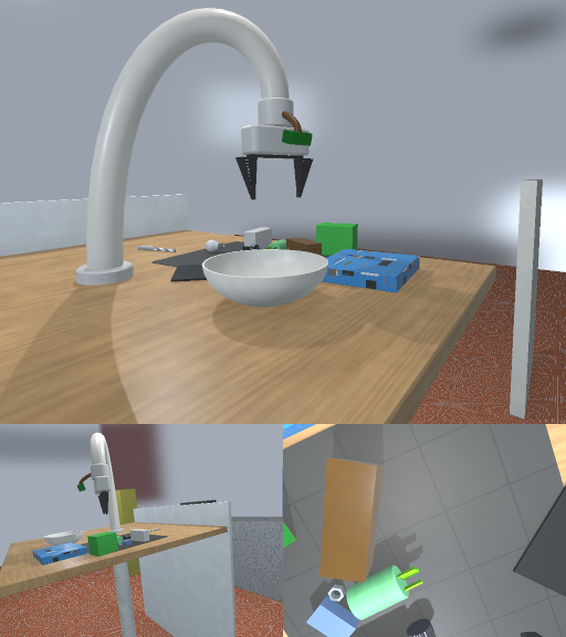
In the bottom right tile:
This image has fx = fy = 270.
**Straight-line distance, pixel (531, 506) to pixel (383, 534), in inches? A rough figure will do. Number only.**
5

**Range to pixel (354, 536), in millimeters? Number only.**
195

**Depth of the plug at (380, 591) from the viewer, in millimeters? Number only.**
215

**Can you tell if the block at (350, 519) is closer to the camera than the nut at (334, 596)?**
Yes

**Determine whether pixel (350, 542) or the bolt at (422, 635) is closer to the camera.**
pixel (350, 542)

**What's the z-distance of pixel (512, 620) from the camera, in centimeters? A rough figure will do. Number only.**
26

